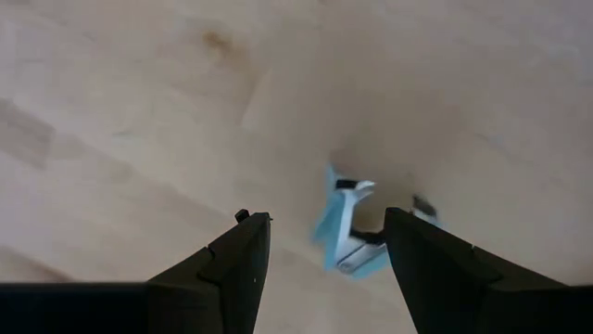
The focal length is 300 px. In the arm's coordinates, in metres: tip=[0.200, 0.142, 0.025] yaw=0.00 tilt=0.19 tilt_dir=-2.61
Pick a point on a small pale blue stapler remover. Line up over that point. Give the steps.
Small pale blue stapler remover: at (347, 231)
Where the gripper would land: (331, 183)
Error right in the picture ≈ 0.009 m
Error up in the picture ≈ -0.019 m
Picture right, in the arm's axes = (cos(yaw), sin(yaw)) = (cos(0.00), sin(0.00)) = (1.000, 0.000)
Picture up, in the arm's axes = (-sin(yaw), cos(yaw)) = (0.000, 1.000)
Move = error right × picture right + error up × picture up = 0.009 × (1.000, 0.000) + (-0.019) × (0.000, 1.000) = (0.009, -0.019) m
Goal = tip + move = (0.200, 0.142) + (0.009, -0.019) = (0.209, 0.123) m
Distance to move = √(0.009² + (-0.019)²) = 0.021 m
Lined up already (within 0.02 m)? 0.021 ≥ 0.02, so no
